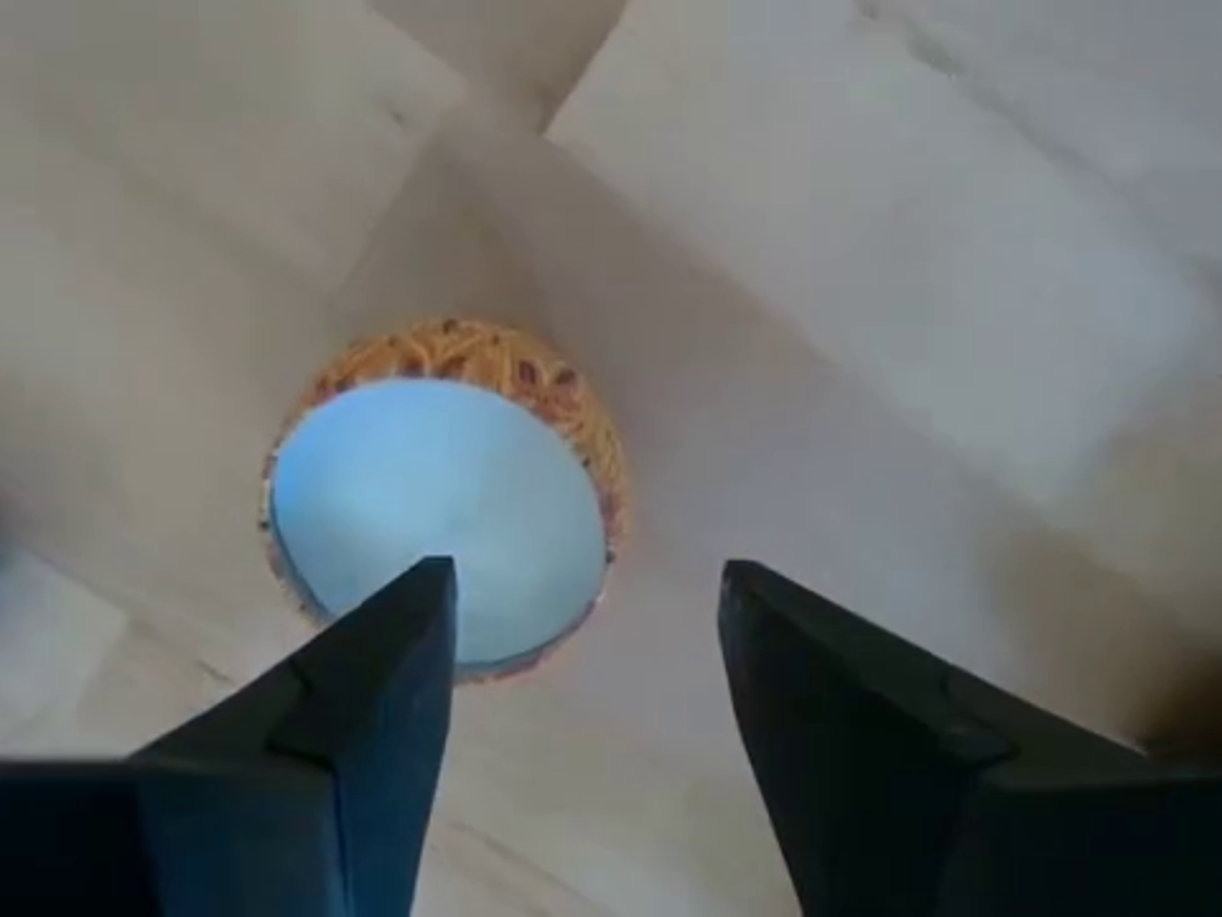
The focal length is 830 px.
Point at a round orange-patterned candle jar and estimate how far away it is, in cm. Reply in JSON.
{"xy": [449, 449], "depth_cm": 12.9}
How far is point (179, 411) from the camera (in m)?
0.169
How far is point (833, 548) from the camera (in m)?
0.163
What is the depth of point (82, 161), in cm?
15.2
